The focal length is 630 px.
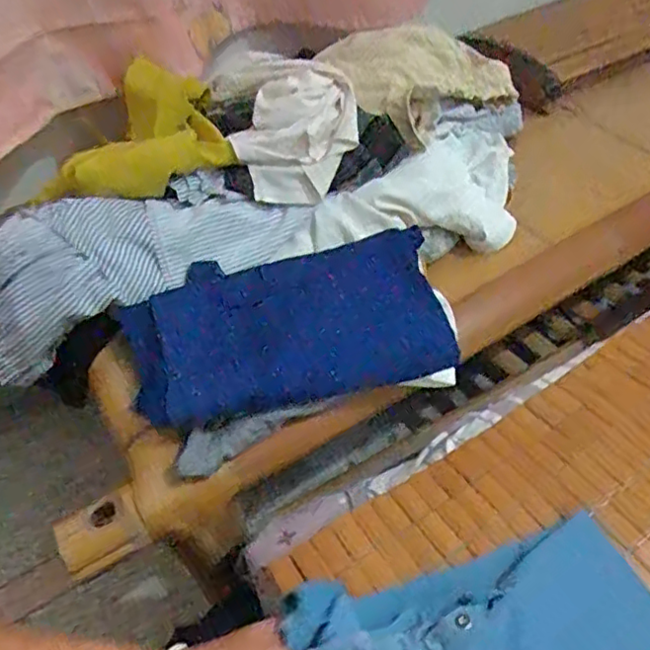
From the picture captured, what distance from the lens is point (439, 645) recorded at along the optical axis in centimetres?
46.2

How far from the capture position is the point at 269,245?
28.87 inches

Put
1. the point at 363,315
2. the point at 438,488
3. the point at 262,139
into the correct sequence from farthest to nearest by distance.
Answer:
1. the point at 262,139
2. the point at 363,315
3. the point at 438,488

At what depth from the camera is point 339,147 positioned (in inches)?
29.22

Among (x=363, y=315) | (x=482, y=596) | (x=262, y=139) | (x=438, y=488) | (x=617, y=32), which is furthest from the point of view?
(x=617, y=32)

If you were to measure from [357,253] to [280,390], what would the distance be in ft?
0.636

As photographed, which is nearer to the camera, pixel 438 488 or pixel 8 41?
pixel 438 488

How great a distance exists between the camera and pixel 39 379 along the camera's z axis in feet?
2.249

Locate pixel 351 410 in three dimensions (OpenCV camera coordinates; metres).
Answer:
(0.027, 0.087, 0.637)

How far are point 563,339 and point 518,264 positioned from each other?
0.953ft

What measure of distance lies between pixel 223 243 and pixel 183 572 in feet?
1.162

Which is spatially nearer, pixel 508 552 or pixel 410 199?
pixel 508 552

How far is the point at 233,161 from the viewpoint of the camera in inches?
29.12

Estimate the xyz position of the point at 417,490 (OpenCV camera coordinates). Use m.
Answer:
(0.086, 0.153, 0.581)

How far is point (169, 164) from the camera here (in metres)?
0.832

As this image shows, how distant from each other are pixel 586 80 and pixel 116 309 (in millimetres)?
939

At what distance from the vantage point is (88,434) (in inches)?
24.89

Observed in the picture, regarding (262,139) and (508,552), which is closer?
(508,552)

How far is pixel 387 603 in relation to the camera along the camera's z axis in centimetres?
47.3

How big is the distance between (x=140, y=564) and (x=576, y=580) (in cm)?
38.6

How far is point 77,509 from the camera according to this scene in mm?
591

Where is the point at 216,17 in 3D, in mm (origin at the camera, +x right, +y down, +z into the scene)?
(-165, -470, 959)

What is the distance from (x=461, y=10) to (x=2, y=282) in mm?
1239
